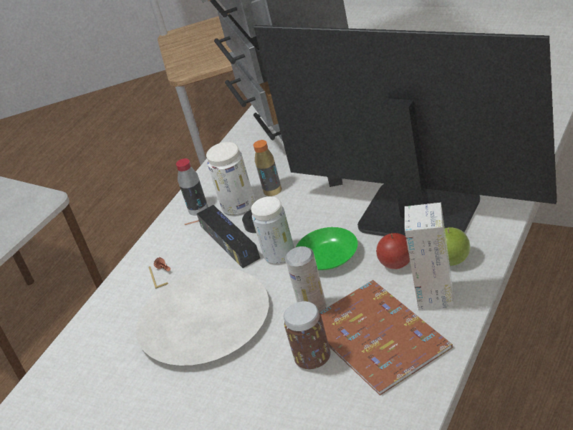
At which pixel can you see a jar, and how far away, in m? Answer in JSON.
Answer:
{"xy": [306, 335], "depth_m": 1.596}

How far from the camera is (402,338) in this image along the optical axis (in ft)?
5.418

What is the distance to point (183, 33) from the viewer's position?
353.1 centimetres

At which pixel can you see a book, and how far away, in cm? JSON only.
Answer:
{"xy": [380, 337], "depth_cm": 166.5}

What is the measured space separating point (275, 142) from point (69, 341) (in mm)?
715

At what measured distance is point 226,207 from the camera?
204.8cm

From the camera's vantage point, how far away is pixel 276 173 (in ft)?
6.788

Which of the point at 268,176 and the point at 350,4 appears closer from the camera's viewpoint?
the point at 268,176

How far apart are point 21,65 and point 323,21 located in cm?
257.1

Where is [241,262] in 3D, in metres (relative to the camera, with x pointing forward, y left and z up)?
(1.903, 0.091, -0.096)

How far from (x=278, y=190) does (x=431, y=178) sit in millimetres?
384

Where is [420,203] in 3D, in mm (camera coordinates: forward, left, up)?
(1870, -266, 23)

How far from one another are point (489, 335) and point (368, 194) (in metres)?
0.827

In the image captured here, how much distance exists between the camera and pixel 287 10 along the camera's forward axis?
1.918m

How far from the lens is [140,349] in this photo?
5.859 feet

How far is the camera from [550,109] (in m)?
1.631

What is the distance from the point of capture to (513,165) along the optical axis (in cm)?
174.2

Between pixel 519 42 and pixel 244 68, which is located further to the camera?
pixel 244 68
